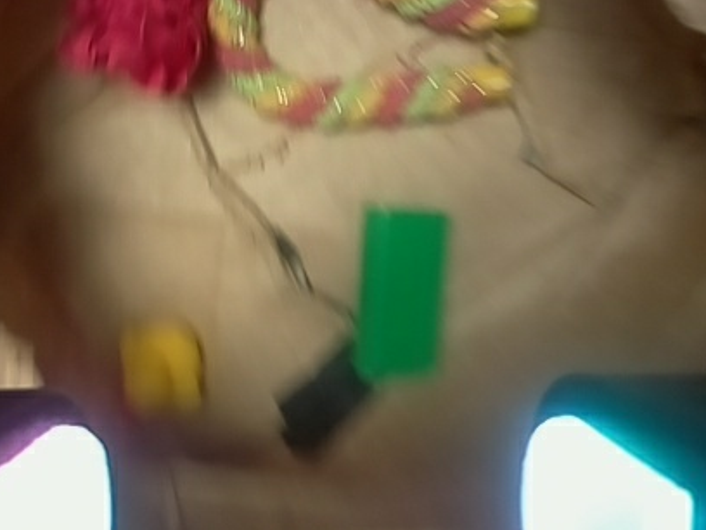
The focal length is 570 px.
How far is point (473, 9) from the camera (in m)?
0.185
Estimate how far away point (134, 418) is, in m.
0.238
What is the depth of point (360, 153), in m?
0.215
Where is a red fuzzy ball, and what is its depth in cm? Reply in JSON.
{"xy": [134, 2], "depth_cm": 17.2}
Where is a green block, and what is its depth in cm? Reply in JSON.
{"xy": [402, 291], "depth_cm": 21.0}
